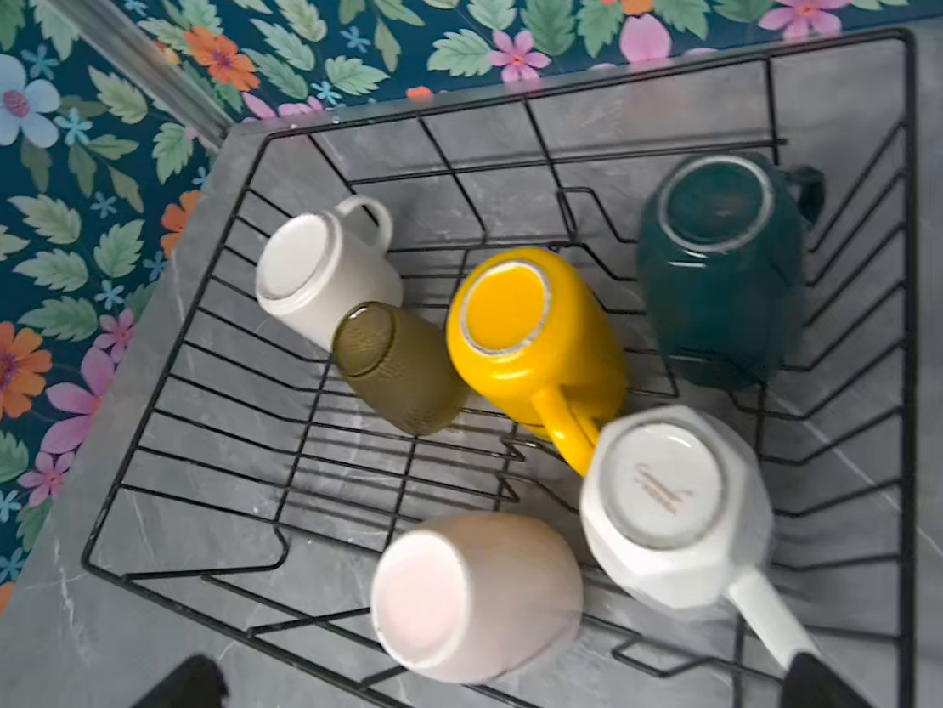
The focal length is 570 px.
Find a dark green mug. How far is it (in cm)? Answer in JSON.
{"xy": [731, 209], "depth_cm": 23.9}
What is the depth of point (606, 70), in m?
0.504
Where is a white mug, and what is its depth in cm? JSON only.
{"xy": [324, 273], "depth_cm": 39.9}
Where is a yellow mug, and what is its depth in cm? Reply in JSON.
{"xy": [533, 343], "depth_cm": 27.4}
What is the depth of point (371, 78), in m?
0.612
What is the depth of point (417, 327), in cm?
36.1
